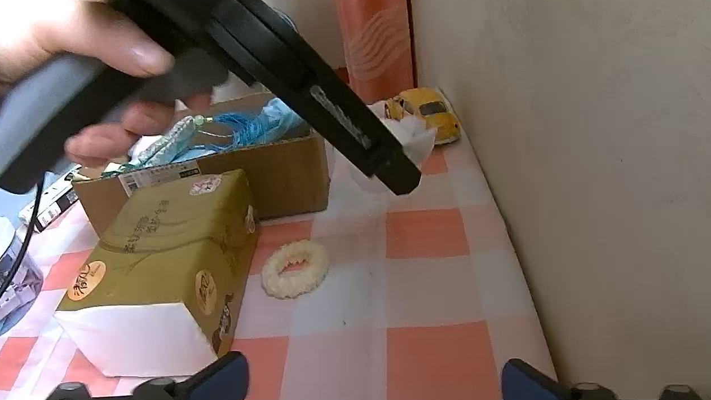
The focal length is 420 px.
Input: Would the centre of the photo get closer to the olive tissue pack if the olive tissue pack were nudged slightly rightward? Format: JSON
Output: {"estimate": "yes"}
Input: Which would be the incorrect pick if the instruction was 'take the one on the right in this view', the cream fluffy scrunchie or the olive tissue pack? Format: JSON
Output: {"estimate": "the olive tissue pack"}
